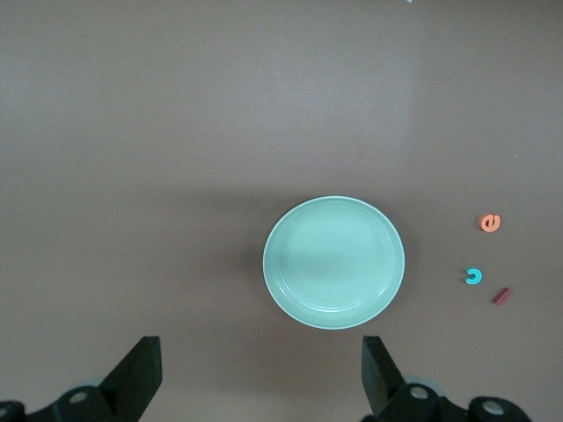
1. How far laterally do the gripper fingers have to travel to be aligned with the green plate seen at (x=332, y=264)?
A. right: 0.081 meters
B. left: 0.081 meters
A. right: 0.081 meters
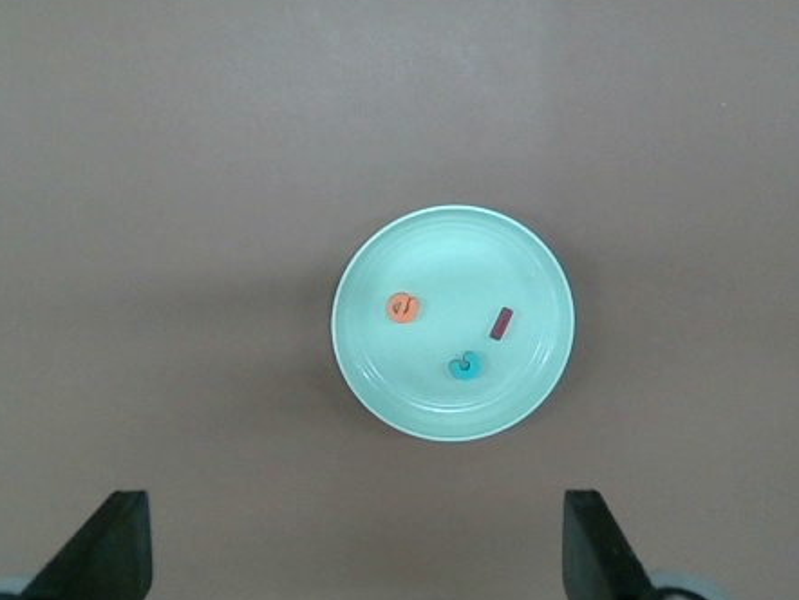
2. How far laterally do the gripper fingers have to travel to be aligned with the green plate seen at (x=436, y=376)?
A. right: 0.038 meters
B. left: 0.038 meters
A. right: 0.038 meters
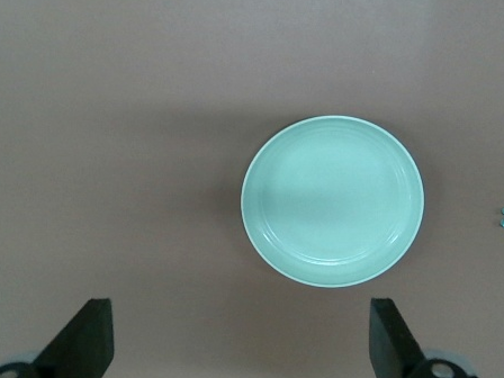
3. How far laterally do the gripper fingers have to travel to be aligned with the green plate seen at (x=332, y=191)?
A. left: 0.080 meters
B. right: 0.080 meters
B. right: 0.080 meters
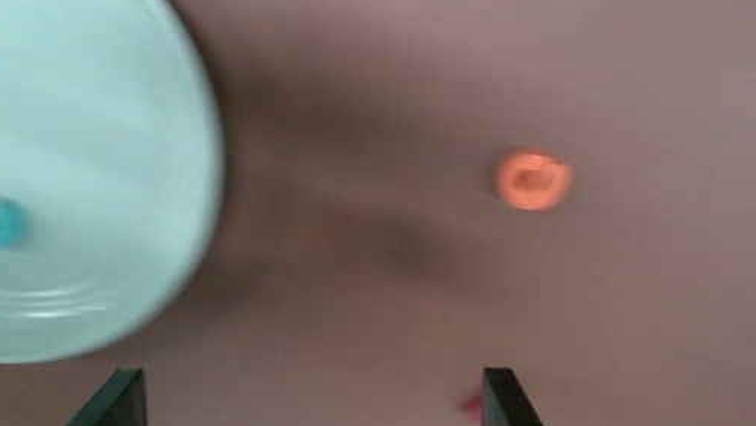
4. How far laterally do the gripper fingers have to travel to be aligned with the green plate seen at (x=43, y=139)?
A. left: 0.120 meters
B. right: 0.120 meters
A. left: 0.120 meters
